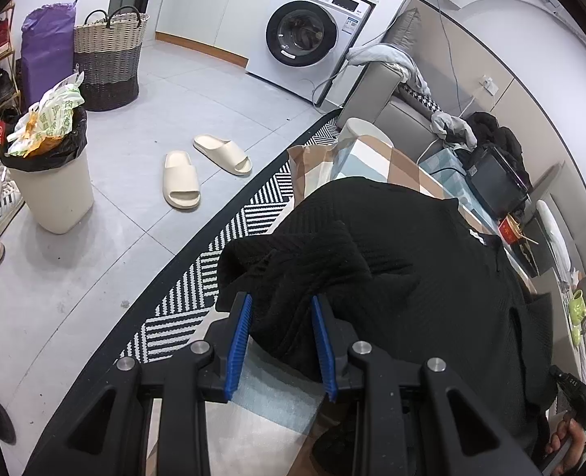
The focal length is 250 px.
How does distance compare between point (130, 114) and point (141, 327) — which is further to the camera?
point (130, 114)

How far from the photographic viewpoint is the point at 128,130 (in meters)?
0.907

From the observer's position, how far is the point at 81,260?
1.800 feet

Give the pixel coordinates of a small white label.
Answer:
(475, 235)

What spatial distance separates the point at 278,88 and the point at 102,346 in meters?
1.977

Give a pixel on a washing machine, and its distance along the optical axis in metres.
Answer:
(310, 29), 1.322 metres

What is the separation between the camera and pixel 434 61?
1.471m

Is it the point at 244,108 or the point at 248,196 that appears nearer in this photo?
the point at 248,196

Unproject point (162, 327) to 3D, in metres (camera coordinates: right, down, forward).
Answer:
(-0.333, 0.232, 0.551)

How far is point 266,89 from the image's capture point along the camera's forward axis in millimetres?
1634

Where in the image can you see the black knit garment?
(391,264)

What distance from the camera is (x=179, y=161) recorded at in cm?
84.0

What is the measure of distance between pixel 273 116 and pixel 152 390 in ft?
5.131

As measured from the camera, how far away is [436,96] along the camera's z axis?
162.5 centimetres

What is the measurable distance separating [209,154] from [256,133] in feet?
1.223

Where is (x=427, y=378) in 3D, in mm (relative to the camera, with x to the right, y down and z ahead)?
(42, 42, 59)

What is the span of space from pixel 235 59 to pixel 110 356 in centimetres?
225.6

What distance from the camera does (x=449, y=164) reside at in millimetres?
1058

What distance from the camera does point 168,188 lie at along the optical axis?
0.762 m
